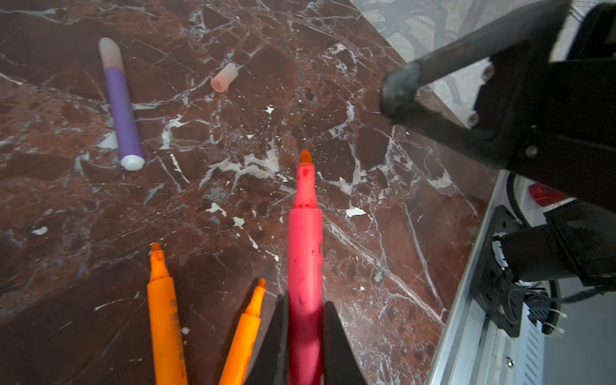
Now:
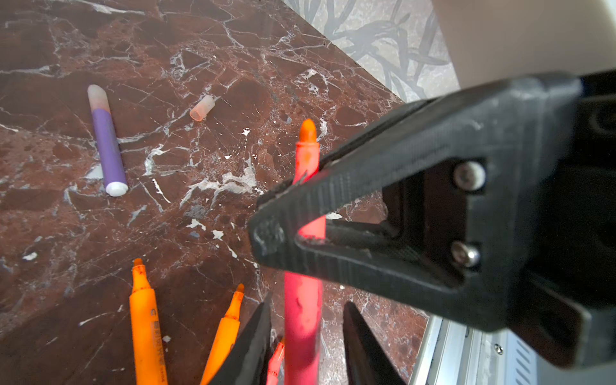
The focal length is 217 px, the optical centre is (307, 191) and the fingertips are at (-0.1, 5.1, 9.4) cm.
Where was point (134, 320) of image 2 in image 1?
[153, 310]
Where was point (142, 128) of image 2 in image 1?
[159, 94]
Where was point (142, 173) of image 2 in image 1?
[159, 147]
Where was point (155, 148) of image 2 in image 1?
[173, 118]
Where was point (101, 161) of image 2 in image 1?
[115, 129]
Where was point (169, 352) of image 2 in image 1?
[188, 345]
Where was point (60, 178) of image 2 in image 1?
[70, 144]
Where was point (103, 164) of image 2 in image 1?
[118, 132]
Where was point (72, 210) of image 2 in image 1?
[84, 182]
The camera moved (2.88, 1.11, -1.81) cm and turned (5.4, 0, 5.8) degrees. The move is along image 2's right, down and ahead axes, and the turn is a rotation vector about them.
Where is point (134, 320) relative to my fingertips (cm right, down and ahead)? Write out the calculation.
In image 1: (153, 310)
Lens distortion: small
Corrected for the turn = (153, 310) rotated by (-5.4, 0, -5.8) degrees = (158, 354)
Shift in y = 354 − 320 = 34 px
Pixels from centre = 354 − 191 = 163 px
Depth = (focal length × move down − pixels from centre × move ahead) ÷ shift = (217 × 1.11 − 163 × (-1.81)) ÷ 34 = (240.87 − (-295.03)) ÷ 34 = 535.9 ÷ 34 = 15.8 cm
Right of the camera ≈ -12.6 cm
Down from the camera ≈ 8.8 cm
Offset = (right, down, depth) − fingertips = (-12.6, 8.8, 15.8) − (-0.1, 5.1, 9.4) = (-12.5, 3.7, 6.4) cm
Between the fingers? no
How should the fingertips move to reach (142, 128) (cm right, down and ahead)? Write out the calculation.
In image 1: (159, 94)
Lens distortion: small
Corrected for the turn = (159, 94) rotated by (-5.4, 0, -5.8) degrees = (156, 132)
Shift in x = 156 − 142 = 14 px
Pixels from centre = 156 − 307 = -151 px
Depth = (focal length × move right − pixels from centre × move ahead) ÷ shift = (217 × 2.88 − (-151) × (-1.81)) ÷ 14 = (624.96 − 273.31) ÷ 14 = 351.65 ÷ 14 = 25.1 cm
Right of the camera ≈ -19.1 cm
Down from the camera ≈ -6.8 cm
Offset = (right, down, depth) − fingertips = (-19.1, -6.8, 25.1) − (-0.1, 5.1, 9.4) = (-19.0, -11.9, 15.7) cm
Between the fingers? no
